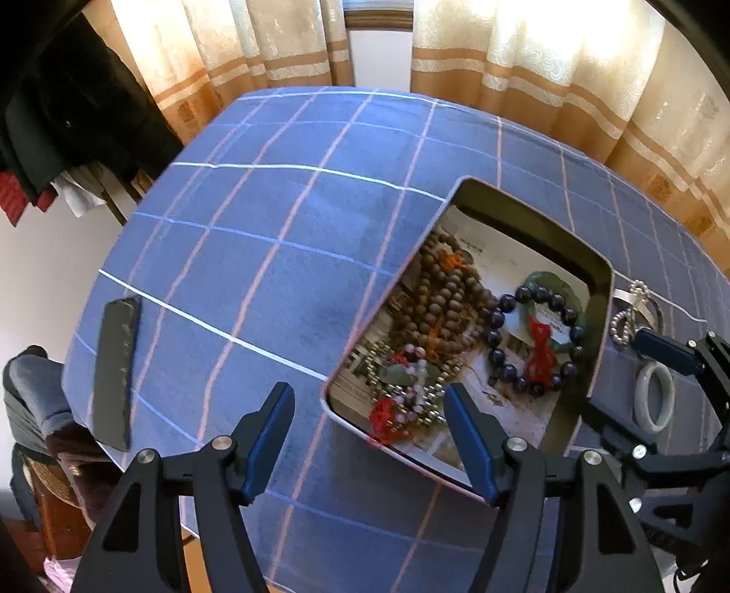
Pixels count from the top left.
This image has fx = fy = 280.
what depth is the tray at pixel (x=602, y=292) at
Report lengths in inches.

Approx. 6.7in.

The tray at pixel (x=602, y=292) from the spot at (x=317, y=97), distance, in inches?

Approx. 17.1in.

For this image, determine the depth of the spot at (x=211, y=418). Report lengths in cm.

Approx. 18.1cm.

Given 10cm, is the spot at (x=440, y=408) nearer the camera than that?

No.

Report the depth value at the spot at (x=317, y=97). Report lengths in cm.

Approx. 32.2cm.

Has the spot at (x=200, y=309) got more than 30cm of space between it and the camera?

No.

